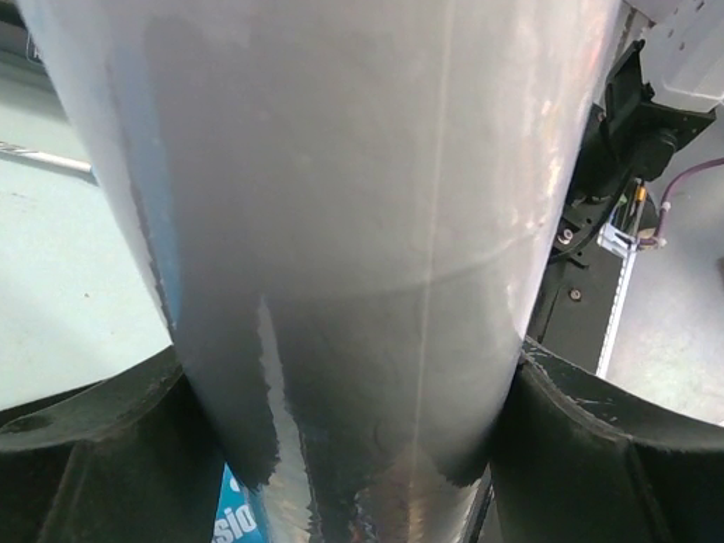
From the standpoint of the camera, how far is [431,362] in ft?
0.255

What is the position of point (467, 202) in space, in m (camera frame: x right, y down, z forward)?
(0.012, -0.008, 0.061)

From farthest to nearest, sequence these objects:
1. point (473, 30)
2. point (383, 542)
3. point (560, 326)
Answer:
point (560, 326)
point (383, 542)
point (473, 30)

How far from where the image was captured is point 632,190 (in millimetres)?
562

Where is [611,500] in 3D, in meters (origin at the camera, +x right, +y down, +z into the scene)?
(0.029, 0.026, 0.063)

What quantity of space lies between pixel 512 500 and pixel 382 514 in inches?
0.99

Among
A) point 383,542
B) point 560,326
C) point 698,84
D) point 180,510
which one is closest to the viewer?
point 180,510

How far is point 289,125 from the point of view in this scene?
0.052m

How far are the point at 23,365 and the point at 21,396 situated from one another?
0.019 m

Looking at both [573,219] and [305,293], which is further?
[573,219]

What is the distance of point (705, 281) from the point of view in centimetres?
56.2

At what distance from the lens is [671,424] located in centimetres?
7.1

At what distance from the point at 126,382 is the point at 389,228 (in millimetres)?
59

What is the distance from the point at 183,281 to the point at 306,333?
0.68 inches

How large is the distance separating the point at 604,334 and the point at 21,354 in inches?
17.91

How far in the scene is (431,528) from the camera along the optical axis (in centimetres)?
12.0

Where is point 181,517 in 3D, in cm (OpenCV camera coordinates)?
(-3.0, 4.0, 9.1)

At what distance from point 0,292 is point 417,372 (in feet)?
1.172

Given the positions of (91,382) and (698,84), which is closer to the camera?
(91,382)

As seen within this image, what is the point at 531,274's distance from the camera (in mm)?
79

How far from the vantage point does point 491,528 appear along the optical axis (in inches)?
15.56

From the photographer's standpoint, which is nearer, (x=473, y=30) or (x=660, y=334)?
(x=473, y=30)

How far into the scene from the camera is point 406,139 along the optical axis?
0.054 metres
